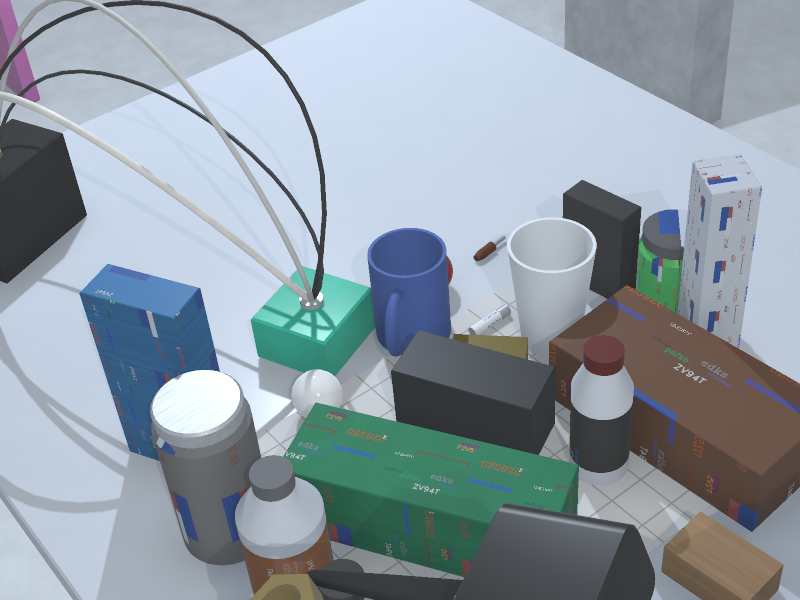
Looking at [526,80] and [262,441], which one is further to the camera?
[526,80]

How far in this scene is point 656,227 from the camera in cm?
106.3

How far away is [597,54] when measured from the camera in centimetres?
249.7

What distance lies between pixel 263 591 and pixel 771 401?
505 millimetres

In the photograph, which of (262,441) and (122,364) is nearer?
(122,364)

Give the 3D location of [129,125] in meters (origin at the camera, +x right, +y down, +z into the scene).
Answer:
(-0.310, -0.200, 1.427)

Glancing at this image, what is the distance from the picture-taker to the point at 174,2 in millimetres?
2993

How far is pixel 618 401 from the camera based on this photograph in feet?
3.020

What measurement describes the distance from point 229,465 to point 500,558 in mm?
386

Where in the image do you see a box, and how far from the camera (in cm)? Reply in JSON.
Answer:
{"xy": [474, 393], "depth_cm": 97.1}

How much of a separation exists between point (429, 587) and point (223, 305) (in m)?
0.661

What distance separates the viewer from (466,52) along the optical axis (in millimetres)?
1495

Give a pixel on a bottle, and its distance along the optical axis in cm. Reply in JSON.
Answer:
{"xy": [601, 412], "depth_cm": 92.4}

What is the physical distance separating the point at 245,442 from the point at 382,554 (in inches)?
5.78

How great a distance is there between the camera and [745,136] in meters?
2.399

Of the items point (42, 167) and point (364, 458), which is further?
point (42, 167)

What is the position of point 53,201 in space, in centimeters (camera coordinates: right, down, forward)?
(-34.7, -9.9, 124.7)

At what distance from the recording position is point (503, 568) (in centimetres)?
52.0

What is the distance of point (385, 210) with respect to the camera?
1.269 m
